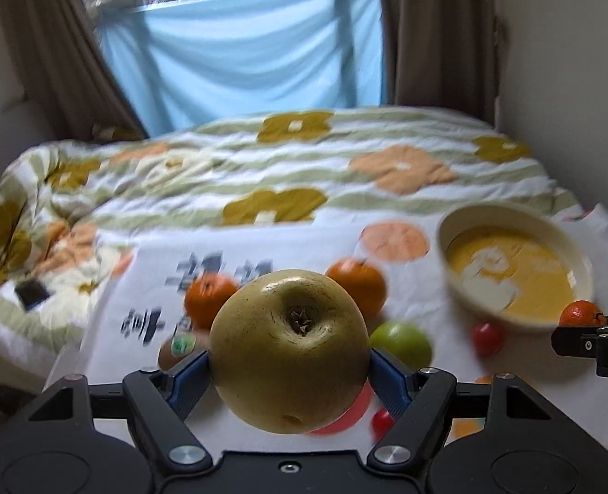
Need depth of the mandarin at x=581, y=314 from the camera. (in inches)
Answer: Around 6.4in.
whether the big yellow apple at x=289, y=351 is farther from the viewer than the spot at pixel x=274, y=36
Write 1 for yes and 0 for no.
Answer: 0
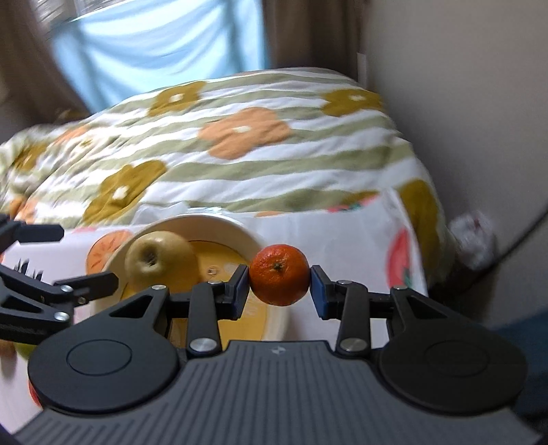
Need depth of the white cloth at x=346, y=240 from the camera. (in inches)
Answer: Around 10.5in.
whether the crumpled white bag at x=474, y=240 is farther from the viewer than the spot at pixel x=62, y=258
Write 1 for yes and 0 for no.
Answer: 1
